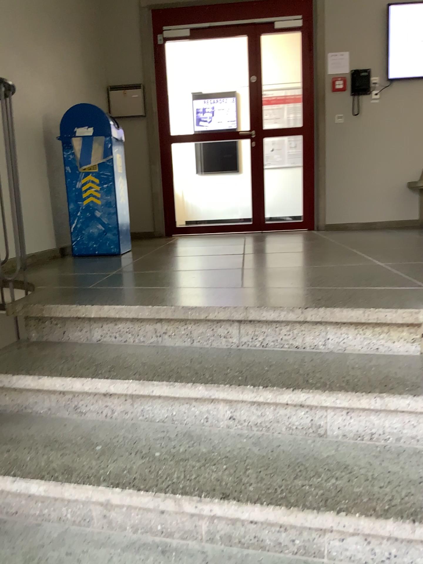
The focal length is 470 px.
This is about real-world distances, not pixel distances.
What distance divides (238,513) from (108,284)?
1.40 m

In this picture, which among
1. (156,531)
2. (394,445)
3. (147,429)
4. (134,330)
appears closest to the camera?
(156,531)

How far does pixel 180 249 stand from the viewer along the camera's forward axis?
3.61 m

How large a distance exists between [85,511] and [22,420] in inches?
17.7

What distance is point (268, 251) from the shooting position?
320 centimetres

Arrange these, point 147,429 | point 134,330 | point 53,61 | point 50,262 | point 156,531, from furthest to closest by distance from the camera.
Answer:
point 53,61 → point 50,262 → point 134,330 → point 147,429 → point 156,531

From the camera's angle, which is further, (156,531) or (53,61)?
(53,61)

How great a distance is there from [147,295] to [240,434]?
768mm

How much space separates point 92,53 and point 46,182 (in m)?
1.92

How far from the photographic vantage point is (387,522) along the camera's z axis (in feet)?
3.43

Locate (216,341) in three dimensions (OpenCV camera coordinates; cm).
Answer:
(2, 24, 173)

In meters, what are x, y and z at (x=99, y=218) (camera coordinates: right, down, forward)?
(-0.83, -0.43, 3.47)

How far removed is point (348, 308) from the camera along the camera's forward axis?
63.9 inches

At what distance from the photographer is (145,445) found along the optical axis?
1.38 meters

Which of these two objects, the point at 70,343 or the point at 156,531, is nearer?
the point at 156,531

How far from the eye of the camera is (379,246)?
10.5 ft

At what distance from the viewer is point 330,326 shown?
1.63 metres

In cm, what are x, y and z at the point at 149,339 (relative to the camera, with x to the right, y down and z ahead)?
(-23, 24, 178)

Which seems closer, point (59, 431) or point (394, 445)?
point (394, 445)

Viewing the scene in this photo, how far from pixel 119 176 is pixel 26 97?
0.80 m

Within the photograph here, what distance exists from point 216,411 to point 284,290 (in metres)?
0.65

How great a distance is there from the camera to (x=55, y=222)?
3.51m

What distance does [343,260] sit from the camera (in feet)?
8.73
